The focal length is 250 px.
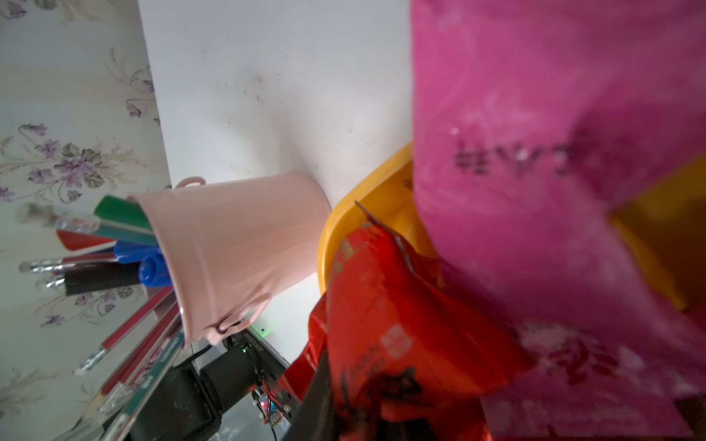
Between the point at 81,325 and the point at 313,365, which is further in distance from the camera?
the point at 81,325

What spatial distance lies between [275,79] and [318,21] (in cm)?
5.9

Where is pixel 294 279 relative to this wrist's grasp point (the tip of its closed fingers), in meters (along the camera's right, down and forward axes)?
(-0.045, -0.008, 0.095)

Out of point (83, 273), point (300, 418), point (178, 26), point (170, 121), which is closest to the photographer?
point (300, 418)

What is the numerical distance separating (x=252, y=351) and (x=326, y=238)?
29.8 cm

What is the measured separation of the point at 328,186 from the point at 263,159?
8.8 centimetres

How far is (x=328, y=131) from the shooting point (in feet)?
0.60

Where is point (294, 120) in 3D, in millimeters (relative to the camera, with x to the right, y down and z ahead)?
(-47, -76, 203)

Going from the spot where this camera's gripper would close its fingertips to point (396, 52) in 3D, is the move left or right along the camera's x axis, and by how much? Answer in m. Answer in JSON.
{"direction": "right", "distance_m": 0.025}

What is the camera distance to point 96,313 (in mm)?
461

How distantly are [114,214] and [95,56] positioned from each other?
0.47 metres

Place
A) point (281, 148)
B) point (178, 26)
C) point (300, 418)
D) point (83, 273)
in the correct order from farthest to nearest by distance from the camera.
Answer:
point (178, 26), point (281, 148), point (83, 273), point (300, 418)

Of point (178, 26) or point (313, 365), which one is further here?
point (178, 26)

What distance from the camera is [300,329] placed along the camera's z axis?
0.895 ft

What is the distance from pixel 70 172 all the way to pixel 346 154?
0.49 metres

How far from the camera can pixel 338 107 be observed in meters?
0.17

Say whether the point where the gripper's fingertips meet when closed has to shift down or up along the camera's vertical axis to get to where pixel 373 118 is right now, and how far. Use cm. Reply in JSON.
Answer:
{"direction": "up", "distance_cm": 11.2}

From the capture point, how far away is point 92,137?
39.9 centimetres

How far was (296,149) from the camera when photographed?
0.687ft

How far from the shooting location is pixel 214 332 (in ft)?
0.47

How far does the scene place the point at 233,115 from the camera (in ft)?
0.84

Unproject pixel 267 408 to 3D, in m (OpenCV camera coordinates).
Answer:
(-0.118, 0.244, 0.342)

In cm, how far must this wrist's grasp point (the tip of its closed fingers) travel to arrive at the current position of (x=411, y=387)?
3.9

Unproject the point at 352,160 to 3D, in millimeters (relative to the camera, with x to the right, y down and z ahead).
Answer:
(0, -40, 177)

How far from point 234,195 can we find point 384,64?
12.1 cm

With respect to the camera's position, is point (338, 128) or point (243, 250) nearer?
point (243, 250)

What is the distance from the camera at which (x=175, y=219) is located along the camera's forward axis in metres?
0.13
